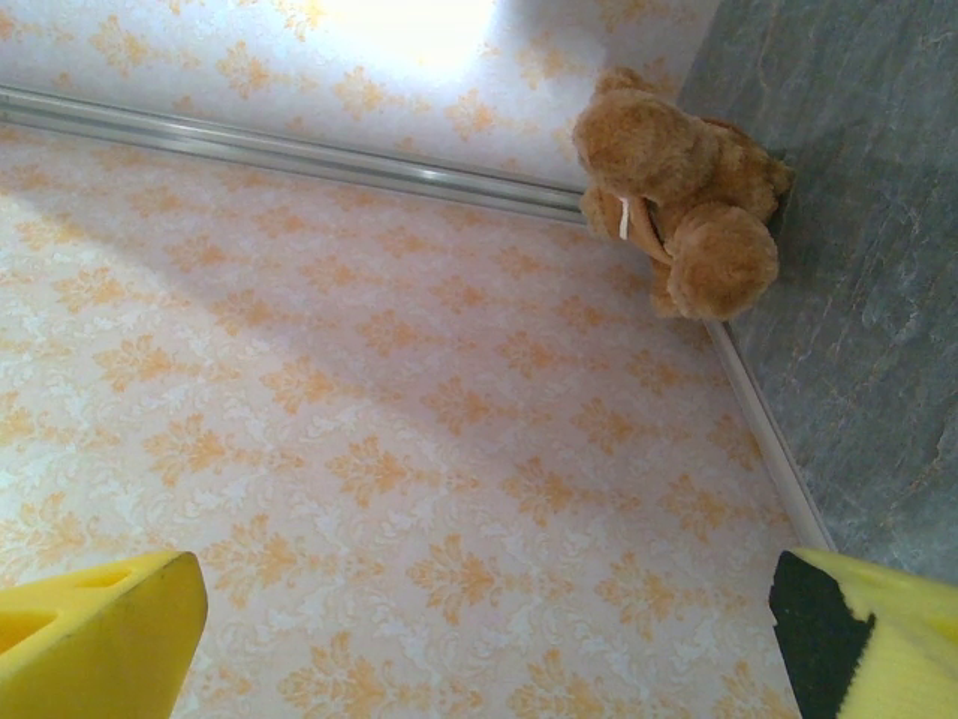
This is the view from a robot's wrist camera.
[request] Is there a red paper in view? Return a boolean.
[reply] false
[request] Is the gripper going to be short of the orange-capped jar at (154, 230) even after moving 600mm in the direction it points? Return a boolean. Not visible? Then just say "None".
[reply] None
